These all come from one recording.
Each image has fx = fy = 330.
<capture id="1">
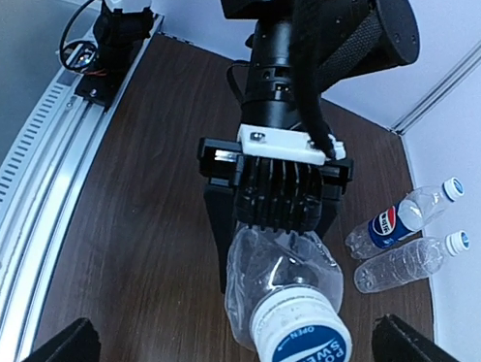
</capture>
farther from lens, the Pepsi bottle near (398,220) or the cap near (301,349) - The Pepsi bottle.
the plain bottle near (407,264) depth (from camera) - 44.3 cm.
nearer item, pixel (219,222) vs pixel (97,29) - Pixel (219,222).
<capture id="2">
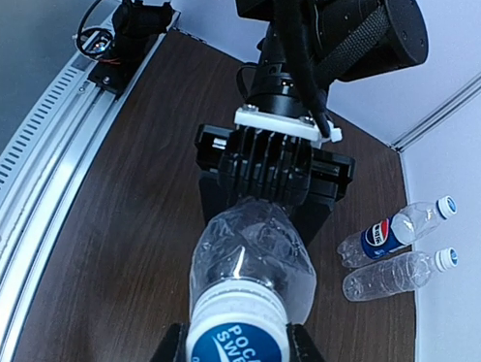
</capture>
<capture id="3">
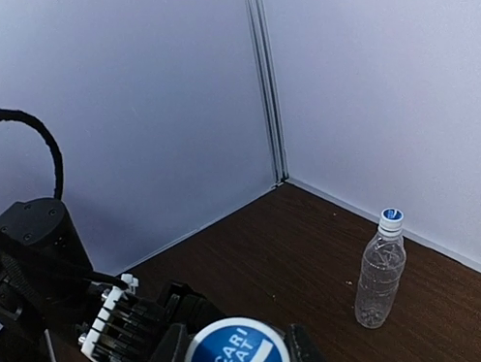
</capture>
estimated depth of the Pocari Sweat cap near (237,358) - 8.0 cm.
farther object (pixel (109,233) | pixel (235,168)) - Pixel (235,168).
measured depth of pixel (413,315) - 46.6 cm.
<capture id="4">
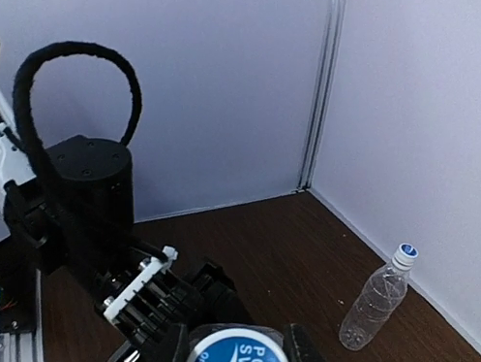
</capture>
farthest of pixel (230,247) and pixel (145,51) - Pixel (230,247).
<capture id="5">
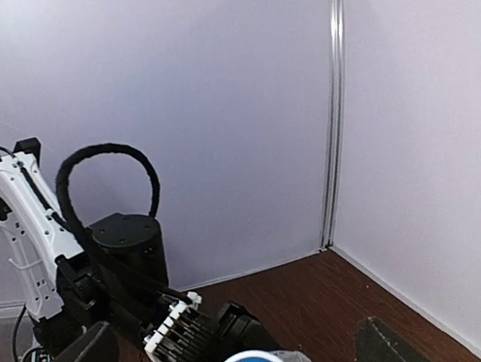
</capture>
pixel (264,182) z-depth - 85.0 cm.
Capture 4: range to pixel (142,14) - 55.6 cm.
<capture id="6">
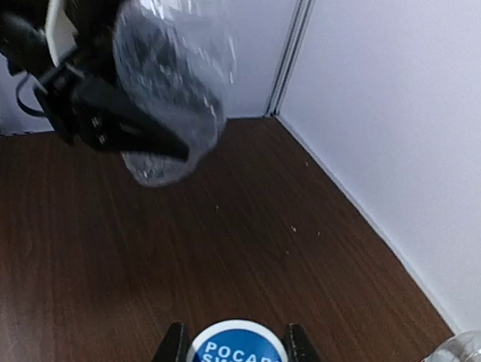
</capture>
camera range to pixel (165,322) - 39.0 cm.
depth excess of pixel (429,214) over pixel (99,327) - 18.5 cm.
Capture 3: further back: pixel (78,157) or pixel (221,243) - Pixel (221,243).
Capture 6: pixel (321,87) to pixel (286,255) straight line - 43.2 cm.
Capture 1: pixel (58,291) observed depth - 34.9 cm.
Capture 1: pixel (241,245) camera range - 13.8 cm.
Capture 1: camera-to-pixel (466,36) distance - 61.3 cm.
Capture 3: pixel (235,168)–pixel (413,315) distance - 56.4 cm.
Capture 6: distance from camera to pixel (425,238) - 55.1 cm.
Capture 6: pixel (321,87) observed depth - 75.4 cm.
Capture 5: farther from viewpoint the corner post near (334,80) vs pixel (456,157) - The corner post near (334,80).
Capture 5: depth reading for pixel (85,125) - 62.3 cm.
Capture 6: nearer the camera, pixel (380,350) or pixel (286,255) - Pixel (380,350).
